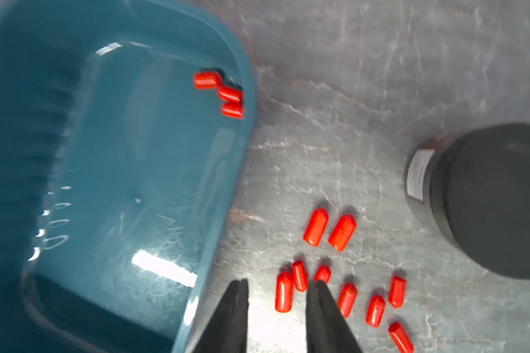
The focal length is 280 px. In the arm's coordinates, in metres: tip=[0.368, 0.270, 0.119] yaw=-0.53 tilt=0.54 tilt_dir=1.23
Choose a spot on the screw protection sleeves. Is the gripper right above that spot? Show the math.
Screw protection sleeves: pixel (316, 226)
Spot straight below the gripper: (292, 226)
Gap right in the picture ≈ 0.017 m
Gap up in the picture ≈ 0.003 m
Picture right, in the arm's axes = (cos(yaw), sin(yaw)) = (cos(-0.53), sin(-0.53)) = (0.863, -0.506)
Picture up, in the arm's axes = (-sin(yaw), cos(yaw)) = (0.506, 0.863)
Move = gap right × picture right + gap up × picture up = 0.017 × (0.863, -0.506) + 0.003 × (0.506, 0.863) = (0.016, -0.006) m
New position = tip + move = (0.368, 0.270) + (0.016, -0.006) = (0.384, 0.264) m
Distance to move = √(0.016² + (-0.006)²) = 0.017 m
Lined up (within 0.02 m)? 0.017 < 0.02, so yes
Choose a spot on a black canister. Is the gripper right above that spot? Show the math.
Black canister: pixel (520, 199)
Spot straight below the gripper: (292, 226)
Gap right in the picture ≈ 0.110 m
Gap up in the picture ≈ 0.028 m
Picture right, in the arm's axes = (cos(yaw), sin(yaw)) = (cos(-0.53), sin(-0.53)) = (0.863, -0.506)
Picture up, in the arm's axes = (-sin(yaw), cos(yaw)) = (0.506, 0.863)
Move = gap right × picture right + gap up × picture up = 0.110 × (0.863, -0.506) + 0.028 × (0.506, 0.863) = (0.109, -0.031) m
New position = tip + move = (0.368, 0.270) + (0.109, -0.031) = (0.477, 0.239) m
Distance to move = √(0.109² + (-0.031)²) = 0.113 m
Lined up (within 0.02 m)? 0.113 ≥ 0.02, so no
